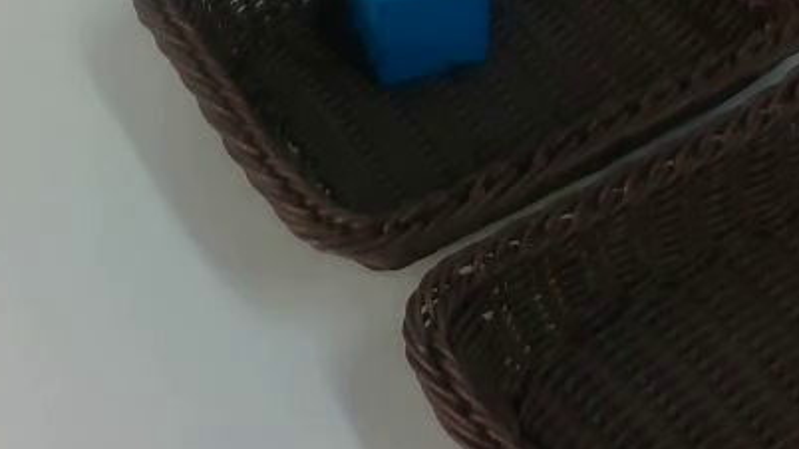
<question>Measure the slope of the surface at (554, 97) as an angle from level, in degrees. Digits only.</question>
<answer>0</answer>
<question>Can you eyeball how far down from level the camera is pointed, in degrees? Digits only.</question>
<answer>56</answer>
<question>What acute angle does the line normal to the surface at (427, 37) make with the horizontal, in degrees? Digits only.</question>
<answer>6</answer>
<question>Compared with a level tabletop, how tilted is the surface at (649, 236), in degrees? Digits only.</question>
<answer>72</answer>
